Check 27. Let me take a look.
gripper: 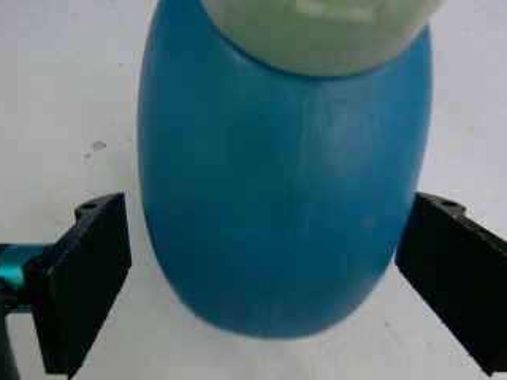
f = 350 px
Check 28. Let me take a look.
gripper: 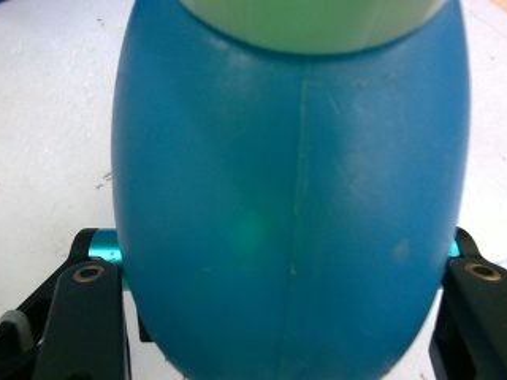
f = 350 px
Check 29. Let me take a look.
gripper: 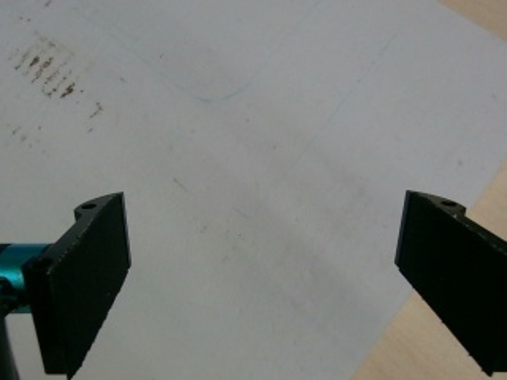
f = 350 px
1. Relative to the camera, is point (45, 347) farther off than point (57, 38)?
No
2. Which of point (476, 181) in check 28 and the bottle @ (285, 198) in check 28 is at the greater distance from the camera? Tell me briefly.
Probably point (476, 181) in check 28.
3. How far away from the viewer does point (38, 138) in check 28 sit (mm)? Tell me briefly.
Approximately 223 millimeters.
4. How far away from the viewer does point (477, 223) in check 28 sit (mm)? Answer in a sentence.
It's roughly 223 millimeters from the lens.
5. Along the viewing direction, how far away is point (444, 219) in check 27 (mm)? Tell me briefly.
Close to 88 millimeters.
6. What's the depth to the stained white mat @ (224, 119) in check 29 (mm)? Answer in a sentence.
The camera is 280 millimeters from the stained white mat @ (224, 119) in check 29.
